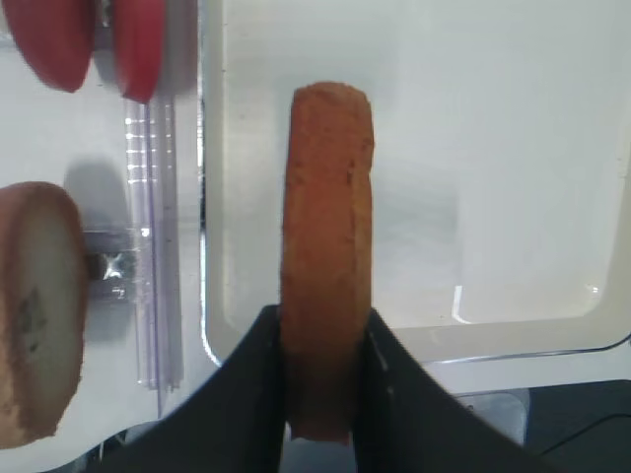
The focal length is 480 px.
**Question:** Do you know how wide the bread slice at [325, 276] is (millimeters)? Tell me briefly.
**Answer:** Maybe 17 mm.

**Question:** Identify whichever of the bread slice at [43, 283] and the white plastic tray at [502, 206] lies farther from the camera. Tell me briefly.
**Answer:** Probably the white plastic tray.

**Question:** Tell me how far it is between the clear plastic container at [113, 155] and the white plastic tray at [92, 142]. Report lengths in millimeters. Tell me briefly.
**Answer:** Roughly 11 mm.

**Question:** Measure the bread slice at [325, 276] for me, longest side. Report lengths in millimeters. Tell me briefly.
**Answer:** 73 mm, roughly.

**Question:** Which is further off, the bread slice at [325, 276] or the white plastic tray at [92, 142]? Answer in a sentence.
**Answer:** That's the white plastic tray.

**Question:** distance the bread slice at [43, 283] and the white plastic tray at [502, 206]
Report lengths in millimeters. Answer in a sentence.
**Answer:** It's about 225 mm.

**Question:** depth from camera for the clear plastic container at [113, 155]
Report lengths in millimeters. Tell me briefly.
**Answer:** Roughly 228 mm from the viewpoint.

